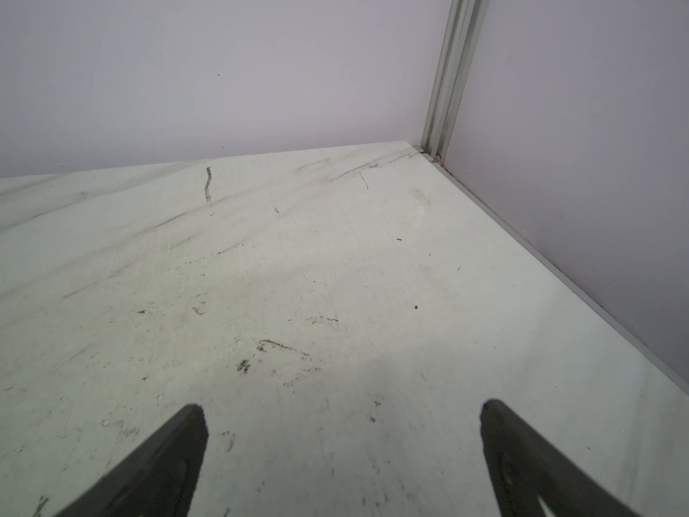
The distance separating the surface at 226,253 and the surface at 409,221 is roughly 17 centimetres.
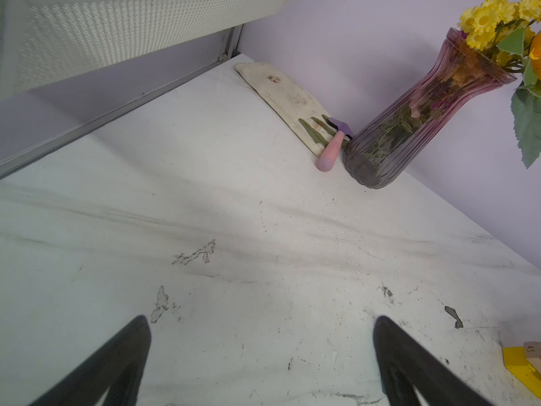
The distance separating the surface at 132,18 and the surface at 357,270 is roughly 32 centimetres.
